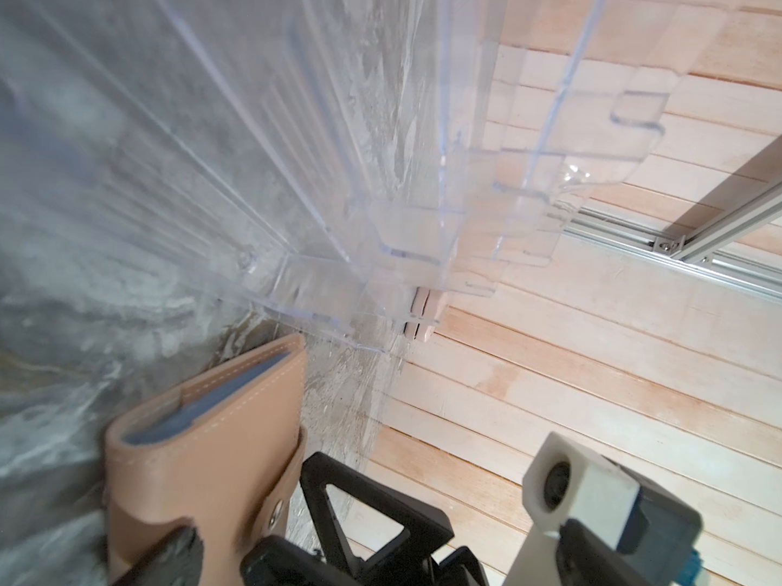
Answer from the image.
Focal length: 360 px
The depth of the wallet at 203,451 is 9.5 cm.
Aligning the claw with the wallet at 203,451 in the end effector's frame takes 4.5 cm to the left and 1.9 cm up.
